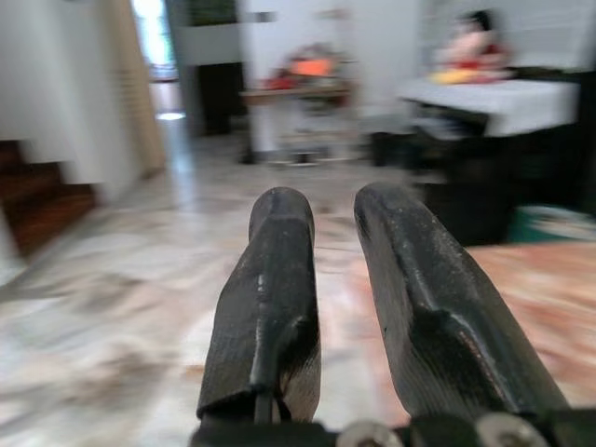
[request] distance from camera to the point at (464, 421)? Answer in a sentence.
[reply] Along the camera's viewing axis, the point at (464, 421) is 6.4 cm out.
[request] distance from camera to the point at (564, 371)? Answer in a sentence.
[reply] Along the camera's viewing axis, the point at (564, 371) is 27.8 cm out.
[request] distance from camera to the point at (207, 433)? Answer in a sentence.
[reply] Along the camera's viewing axis, the point at (207, 433) is 6.2 cm out.
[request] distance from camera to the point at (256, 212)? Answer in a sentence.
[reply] Along the camera's viewing axis, the point at (256, 212) is 10.1 cm out.
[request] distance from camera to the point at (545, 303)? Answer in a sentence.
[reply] Along the camera's viewing axis, the point at (545, 303) is 35.6 cm out.
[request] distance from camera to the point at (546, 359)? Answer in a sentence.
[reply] Along the camera's viewing axis, the point at (546, 359) is 29.0 cm out.
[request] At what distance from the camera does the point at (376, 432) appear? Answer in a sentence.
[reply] The z-distance from the camera to the point at (376, 432) is 6.1 cm.
